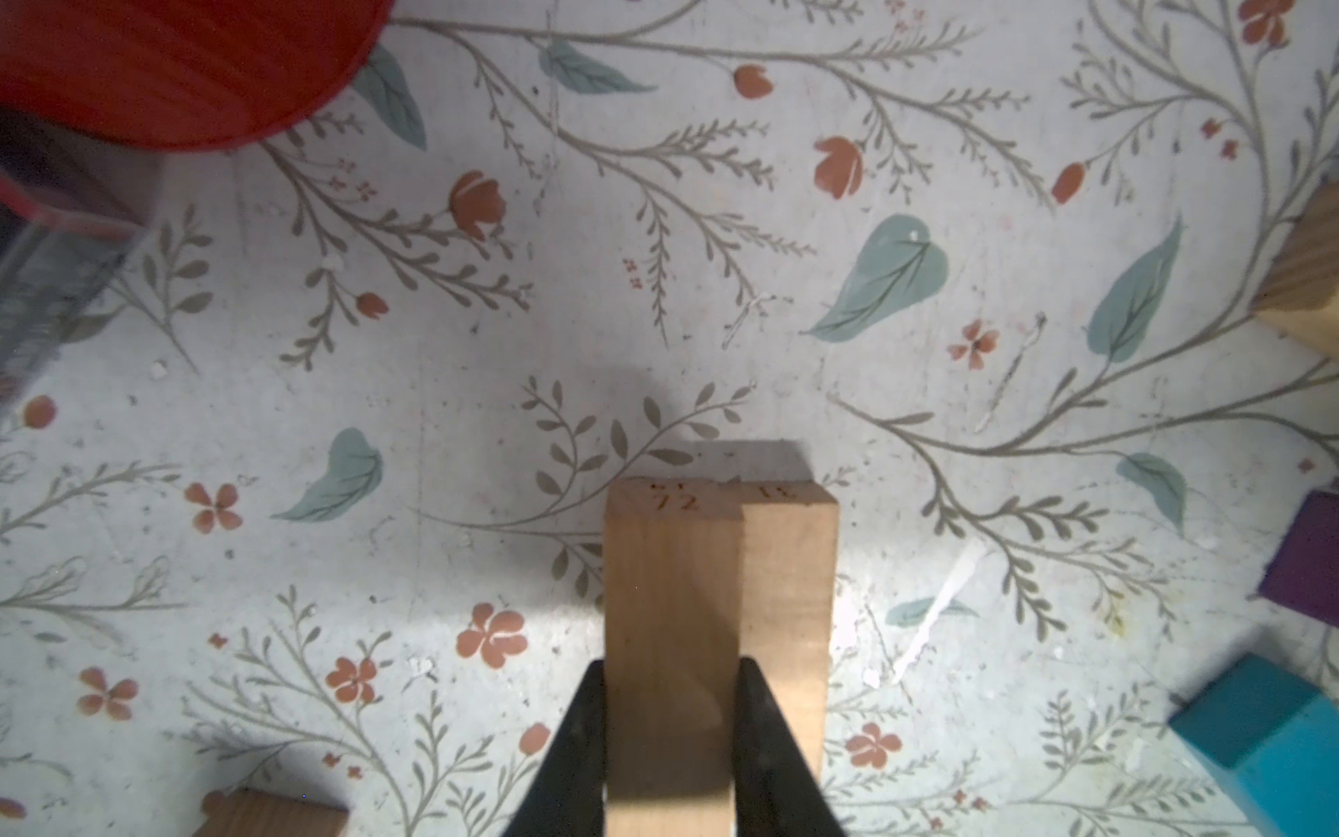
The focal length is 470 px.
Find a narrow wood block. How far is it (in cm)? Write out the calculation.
Position in the image: (671, 524)
Endpoints: (605, 658), (738, 658)
Size in pixels = 738 - 605 = 133 px
True size ≈ 2.4 cm
Depth = focal length × true size / size in pixels = 470 × 2.4 / 133 = 8.5 cm
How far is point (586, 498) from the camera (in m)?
0.112
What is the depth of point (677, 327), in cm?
10.6
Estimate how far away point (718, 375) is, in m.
0.108
